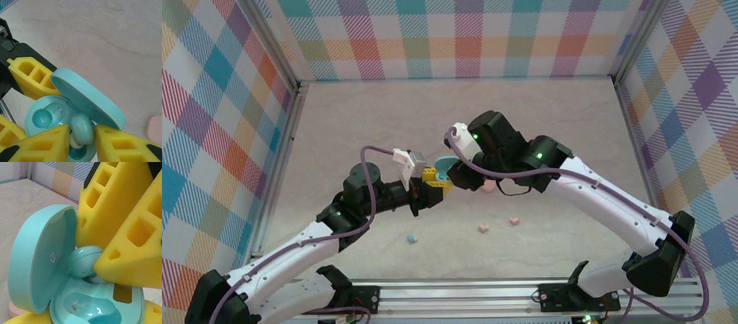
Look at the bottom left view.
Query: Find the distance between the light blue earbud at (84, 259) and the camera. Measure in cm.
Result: 8.6 centimeters
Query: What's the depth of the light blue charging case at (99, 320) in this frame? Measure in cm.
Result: 7.3 centimeters
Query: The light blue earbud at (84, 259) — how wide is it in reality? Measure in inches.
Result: 0.5 inches
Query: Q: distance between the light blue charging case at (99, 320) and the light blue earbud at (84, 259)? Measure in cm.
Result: 2.7 centimeters
